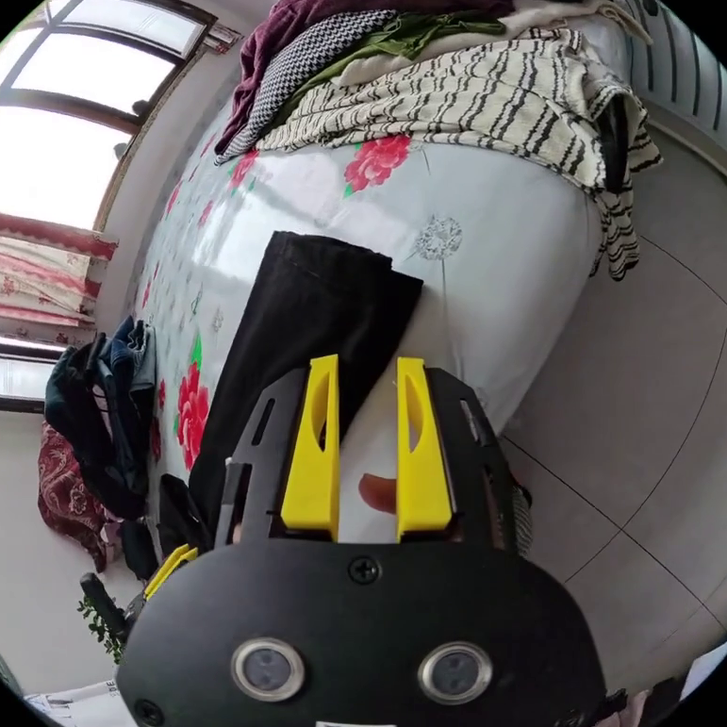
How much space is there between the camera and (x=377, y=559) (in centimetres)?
4.6

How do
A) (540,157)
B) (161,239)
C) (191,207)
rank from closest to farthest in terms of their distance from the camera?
(540,157) < (191,207) < (161,239)

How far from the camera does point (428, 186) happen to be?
0.640ft

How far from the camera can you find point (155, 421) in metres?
0.668

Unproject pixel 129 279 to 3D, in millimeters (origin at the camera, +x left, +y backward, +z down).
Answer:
(1743, -1443, -632)

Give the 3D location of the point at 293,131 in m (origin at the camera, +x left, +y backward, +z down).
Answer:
(0.110, -0.320, -0.375)

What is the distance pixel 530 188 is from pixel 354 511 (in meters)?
0.295

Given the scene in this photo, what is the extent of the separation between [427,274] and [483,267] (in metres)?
0.042

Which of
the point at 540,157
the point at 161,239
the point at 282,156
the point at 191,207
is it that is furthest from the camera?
the point at 161,239

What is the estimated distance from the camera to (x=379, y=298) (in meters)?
0.177

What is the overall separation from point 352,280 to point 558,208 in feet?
0.533

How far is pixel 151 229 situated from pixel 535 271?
213.8 cm

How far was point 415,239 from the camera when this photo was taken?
19.8 cm

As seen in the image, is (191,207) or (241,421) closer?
(241,421)

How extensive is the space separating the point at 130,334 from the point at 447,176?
0.993 metres

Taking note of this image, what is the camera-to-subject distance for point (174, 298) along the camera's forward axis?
625mm

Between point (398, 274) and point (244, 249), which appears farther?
point (244, 249)

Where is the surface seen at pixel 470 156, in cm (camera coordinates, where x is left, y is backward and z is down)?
(-9.0, -17.0, -17.1)

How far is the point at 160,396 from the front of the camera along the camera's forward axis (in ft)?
2.065

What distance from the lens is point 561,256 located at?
0.479 feet

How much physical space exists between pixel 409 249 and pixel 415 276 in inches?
1.03

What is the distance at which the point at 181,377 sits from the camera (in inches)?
19.76

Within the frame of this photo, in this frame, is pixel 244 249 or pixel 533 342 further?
pixel 244 249
